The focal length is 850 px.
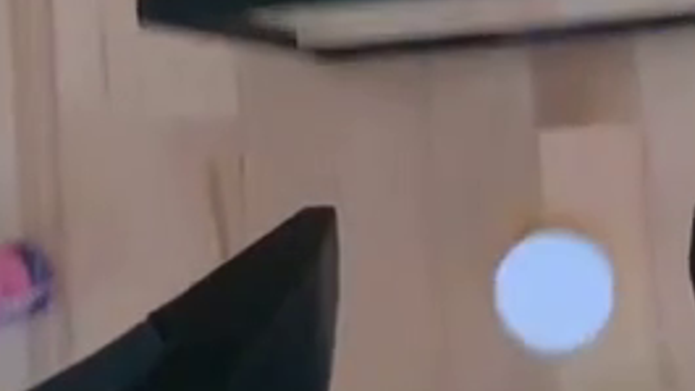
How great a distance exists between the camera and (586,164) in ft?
1.258

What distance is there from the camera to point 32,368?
1.516 ft

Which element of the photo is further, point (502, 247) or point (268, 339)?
point (502, 247)

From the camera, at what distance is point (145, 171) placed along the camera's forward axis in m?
0.438

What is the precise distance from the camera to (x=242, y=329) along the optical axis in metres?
0.074

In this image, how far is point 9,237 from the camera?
46.0cm

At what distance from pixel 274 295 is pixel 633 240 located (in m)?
0.331

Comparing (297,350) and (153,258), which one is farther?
(153,258)

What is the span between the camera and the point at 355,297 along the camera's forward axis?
0.416m

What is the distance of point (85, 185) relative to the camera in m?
0.447

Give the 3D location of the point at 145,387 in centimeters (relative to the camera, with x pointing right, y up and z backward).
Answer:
(-1.4, -1.4, -6.5)

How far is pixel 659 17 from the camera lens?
0.346 metres

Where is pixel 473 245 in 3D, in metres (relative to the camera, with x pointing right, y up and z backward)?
(0.059, -0.023, -0.400)

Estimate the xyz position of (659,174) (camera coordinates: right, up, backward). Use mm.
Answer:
(141, 9, -376)

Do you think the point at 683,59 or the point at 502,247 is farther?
the point at 502,247

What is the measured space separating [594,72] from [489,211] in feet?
0.264

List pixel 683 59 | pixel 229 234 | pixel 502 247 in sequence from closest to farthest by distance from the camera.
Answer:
pixel 683 59 < pixel 502 247 < pixel 229 234

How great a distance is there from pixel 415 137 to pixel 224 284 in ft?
1.062

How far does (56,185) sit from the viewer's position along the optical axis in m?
0.451

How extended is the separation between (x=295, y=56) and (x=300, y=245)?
330mm

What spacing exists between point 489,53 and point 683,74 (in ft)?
0.292

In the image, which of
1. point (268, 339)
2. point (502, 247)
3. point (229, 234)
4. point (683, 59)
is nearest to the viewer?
point (268, 339)
